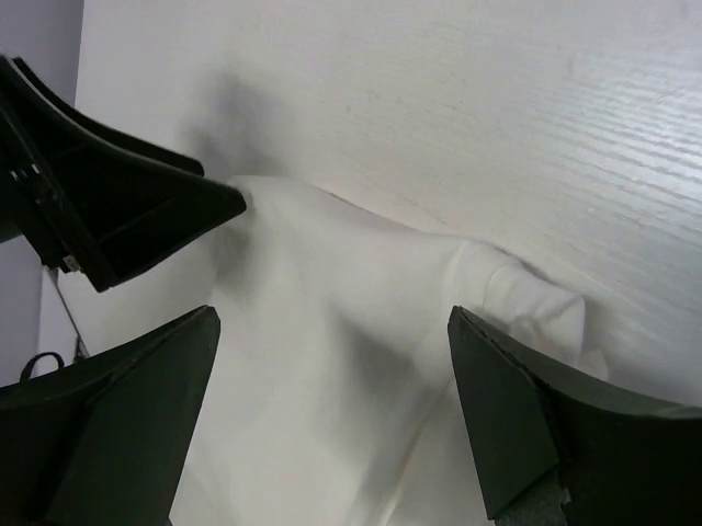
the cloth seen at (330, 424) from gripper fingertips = 0.096 m.
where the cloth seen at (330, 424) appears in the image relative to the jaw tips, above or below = Below.
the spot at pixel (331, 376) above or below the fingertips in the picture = Below.
